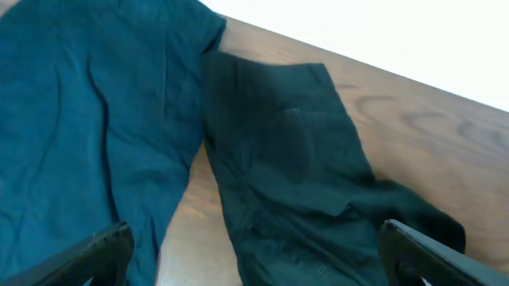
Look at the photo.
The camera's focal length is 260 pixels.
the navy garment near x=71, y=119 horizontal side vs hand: left
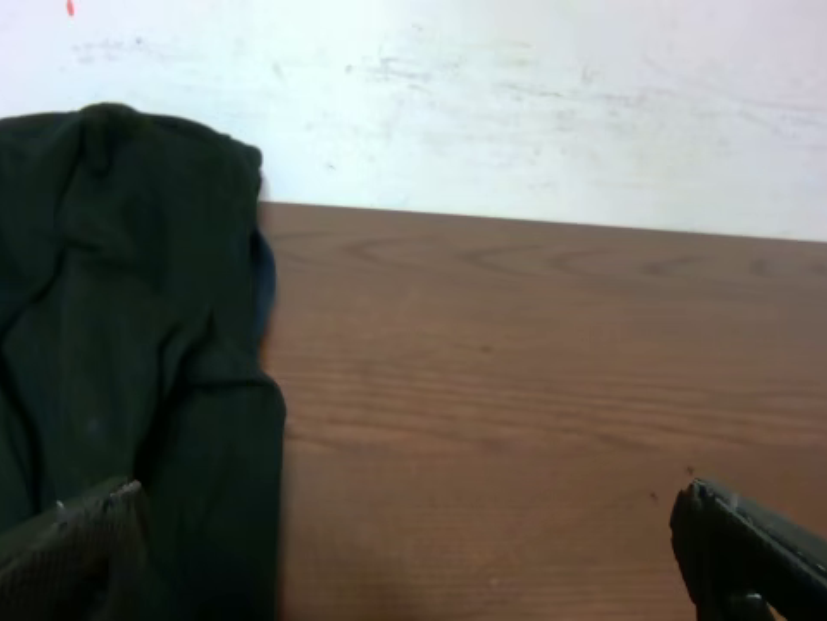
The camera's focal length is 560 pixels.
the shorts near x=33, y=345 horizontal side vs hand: left
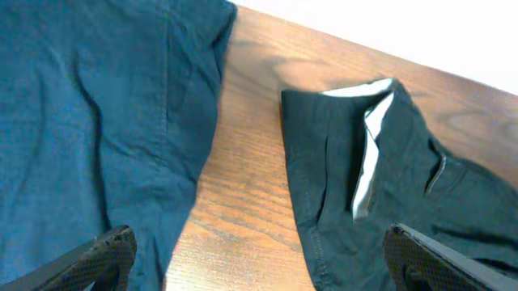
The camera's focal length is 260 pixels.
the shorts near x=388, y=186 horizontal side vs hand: right
